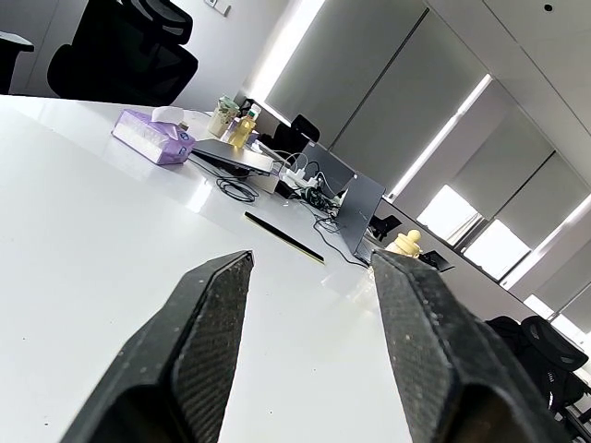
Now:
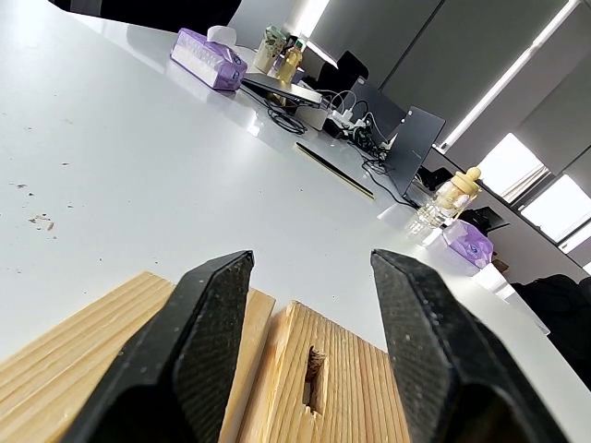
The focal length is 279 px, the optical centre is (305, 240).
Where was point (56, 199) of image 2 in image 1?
out of view
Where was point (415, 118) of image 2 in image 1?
[359, 183]
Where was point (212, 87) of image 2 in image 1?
[156, 163]
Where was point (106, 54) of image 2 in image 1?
[33, 142]
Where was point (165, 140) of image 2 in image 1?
[87, 241]
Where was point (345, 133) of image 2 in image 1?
[298, 193]
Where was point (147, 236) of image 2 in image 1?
[39, 386]
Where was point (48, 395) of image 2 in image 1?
out of view
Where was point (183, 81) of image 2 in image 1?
[123, 160]
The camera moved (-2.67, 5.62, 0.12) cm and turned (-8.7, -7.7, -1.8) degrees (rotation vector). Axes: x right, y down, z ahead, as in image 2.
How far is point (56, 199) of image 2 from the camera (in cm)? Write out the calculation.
In image 1: out of view, so can't triangulate
Depth by eye ≈ 17.1 cm
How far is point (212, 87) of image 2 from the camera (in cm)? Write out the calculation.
In image 1: (156, 163)
Lens distortion: small
Without the rotation = (156, 163) rotated by (8.7, 7.7, 1.8) degrees = (198, 117)
Disparity in y = 117 − 87 = 30 px
Pixels from centre = 117 − 240 = -123 px
Depth = (focal length × move down − pixels from centre × move ahead) / disparity = (279 × 5.62 − (-123) × 0.12) / 30 = (1567.98 − (-14.76)) / 30 = 1582.74 / 30 = 52.8 cm
